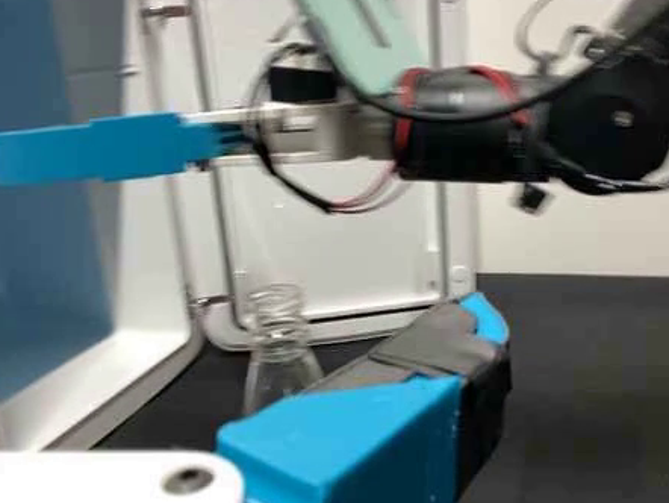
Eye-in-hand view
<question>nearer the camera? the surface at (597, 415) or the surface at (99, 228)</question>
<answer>The surface at (597, 415)</answer>
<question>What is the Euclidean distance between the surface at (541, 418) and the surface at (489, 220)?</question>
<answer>Approx. 31.0cm</answer>
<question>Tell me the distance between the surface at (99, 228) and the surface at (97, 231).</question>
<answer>Approx. 0.4cm</answer>
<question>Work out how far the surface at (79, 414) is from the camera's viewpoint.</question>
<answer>Approx. 50.3cm</answer>
